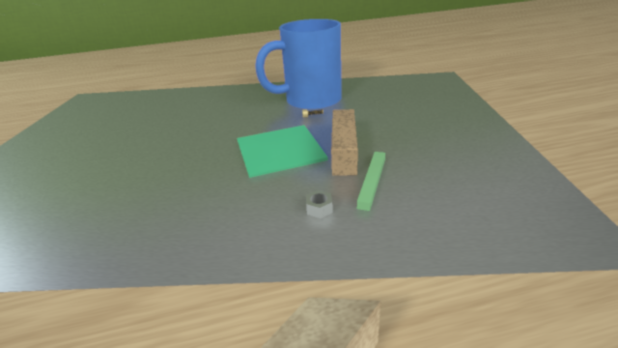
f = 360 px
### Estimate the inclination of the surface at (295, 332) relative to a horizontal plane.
36°

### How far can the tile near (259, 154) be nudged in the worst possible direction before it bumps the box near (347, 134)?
0.4 cm

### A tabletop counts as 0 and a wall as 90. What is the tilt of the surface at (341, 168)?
90°

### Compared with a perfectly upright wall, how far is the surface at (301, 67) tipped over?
0°

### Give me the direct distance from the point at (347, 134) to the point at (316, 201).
7.3 cm

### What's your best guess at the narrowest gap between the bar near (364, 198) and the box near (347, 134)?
0.9 cm

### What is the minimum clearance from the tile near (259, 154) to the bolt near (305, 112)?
2.4 cm

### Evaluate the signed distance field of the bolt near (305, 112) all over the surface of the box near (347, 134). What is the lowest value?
4.5 cm

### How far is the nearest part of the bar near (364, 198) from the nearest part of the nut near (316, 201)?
1.9 cm

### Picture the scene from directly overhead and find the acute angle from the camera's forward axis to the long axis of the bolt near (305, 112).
87°

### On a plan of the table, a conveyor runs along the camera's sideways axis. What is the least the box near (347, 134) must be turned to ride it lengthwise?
86°

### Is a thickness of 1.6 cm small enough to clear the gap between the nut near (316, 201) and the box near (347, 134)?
yes

